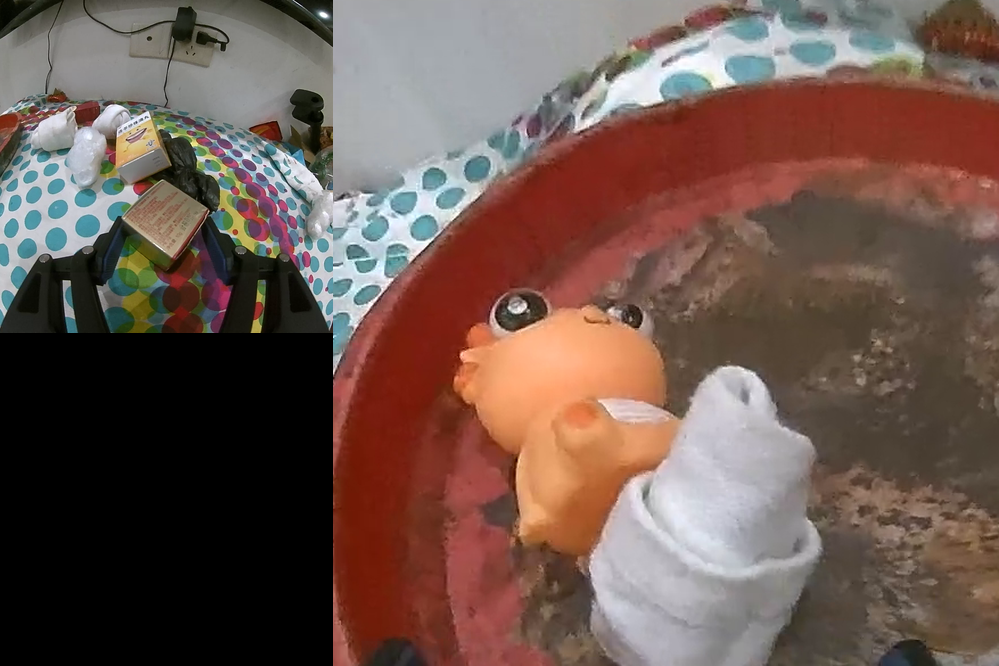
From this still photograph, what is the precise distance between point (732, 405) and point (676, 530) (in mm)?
25

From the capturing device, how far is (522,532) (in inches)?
5.86

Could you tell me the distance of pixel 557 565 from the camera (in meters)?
0.18

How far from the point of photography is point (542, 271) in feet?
0.86

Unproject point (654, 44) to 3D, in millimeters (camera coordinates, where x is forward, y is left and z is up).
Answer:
(376, 6, 166)

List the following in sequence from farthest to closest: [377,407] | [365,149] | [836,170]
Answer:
[365,149], [836,170], [377,407]

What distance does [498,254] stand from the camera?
0.813 feet

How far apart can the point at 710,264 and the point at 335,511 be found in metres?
0.16

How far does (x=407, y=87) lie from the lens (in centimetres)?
55.8

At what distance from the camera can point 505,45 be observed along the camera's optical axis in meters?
0.51

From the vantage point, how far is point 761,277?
252mm

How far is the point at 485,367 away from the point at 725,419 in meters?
0.08

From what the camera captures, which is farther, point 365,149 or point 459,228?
point 365,149

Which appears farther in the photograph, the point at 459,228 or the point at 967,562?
the point at 459,228

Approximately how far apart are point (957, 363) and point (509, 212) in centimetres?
16.3

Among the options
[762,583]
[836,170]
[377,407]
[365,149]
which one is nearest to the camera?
[762,583]

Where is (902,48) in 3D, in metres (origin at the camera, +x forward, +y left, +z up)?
(0.344, -0.125, 0.158)

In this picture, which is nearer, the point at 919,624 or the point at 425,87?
the point at 919,624

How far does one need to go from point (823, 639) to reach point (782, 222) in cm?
16.7

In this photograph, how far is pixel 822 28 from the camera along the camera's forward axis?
0.36m

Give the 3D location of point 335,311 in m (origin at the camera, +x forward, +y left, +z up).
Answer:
(0.519, 0.262, 0.025)

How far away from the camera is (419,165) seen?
61.8 centimetres
